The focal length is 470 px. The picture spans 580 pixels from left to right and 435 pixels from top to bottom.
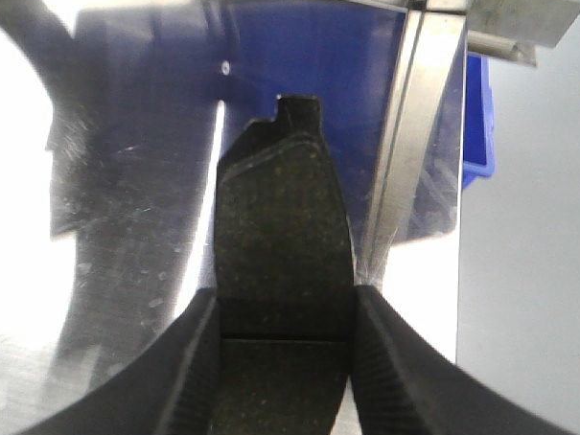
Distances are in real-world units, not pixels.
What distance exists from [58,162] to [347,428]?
1.063ft

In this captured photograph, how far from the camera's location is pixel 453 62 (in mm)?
484

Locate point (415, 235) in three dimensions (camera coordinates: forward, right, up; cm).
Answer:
(37.9, 10.0, -1.4)

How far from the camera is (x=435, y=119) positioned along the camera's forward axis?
1.458ft

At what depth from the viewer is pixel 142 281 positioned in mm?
360

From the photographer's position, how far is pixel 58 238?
38.0 cm

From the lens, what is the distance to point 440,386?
2.89 inches

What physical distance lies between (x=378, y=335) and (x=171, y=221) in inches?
12.41

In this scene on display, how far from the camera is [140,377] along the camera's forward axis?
78 millimetres

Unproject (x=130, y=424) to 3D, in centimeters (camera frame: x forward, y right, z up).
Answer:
(6.4, -2.1, -2.8)

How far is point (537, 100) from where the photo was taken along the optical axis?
1.431m

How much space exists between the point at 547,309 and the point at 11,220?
3.672ft

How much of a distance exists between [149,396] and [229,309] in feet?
0.155

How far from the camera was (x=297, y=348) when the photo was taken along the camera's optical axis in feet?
0.399

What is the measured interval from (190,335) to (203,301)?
0.020 metres

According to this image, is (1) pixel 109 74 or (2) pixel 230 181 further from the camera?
(1) pixel 109 74

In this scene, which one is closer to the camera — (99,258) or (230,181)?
(230,181)

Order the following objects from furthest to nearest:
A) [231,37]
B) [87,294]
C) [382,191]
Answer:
[231,37] → [382,191] → [87,294]

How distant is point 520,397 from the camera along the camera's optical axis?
41.02 inches

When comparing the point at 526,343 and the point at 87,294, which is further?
the point at 526,343

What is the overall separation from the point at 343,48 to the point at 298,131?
42.4 centimetres

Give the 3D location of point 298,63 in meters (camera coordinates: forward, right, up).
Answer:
(0.490, 0.009, 0.161)

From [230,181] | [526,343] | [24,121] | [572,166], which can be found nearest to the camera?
[230,181]
